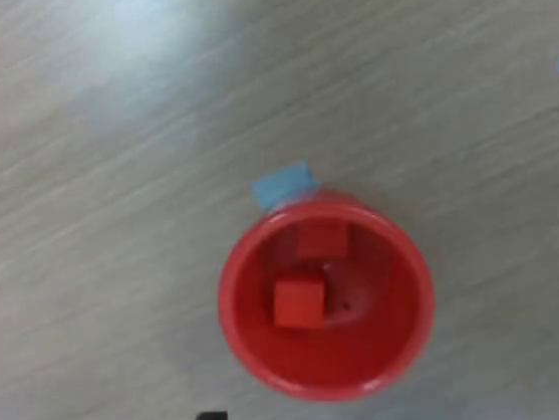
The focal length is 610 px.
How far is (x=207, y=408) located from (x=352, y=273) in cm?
12.3

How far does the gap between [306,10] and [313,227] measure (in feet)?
0.353

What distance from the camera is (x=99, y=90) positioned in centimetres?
31.9

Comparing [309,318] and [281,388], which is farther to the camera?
[309,318]

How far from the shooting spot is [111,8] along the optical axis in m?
0.307

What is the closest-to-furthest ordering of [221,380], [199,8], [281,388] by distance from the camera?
1. [281,388]
2. [199,8]
3. [221,380]

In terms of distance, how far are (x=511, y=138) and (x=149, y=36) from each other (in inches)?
7.52

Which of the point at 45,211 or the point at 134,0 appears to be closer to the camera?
the point at 134,0

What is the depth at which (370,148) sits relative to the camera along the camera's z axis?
0.322 meters

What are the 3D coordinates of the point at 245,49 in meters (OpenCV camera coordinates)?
(-0.017, -0.081, 0.310)

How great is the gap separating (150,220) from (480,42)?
7.62 inches

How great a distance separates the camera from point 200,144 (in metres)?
0.324

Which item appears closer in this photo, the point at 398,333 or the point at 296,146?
the point at 398,333

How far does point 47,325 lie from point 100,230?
68 millimetres

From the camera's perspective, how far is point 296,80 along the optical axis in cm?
31.4

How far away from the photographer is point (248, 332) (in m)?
0.288

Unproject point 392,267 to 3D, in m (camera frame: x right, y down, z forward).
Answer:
(0.058, 0.030, 0.314)

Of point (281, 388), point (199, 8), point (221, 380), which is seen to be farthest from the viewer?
point (221, 380)

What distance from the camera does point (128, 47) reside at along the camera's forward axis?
1.024 ft

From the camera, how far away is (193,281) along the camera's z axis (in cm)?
34.6

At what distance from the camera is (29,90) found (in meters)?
0.320

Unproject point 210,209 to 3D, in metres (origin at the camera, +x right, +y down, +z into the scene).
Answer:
(-0.038, 0.000, 0.334)

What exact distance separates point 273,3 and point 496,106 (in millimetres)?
123
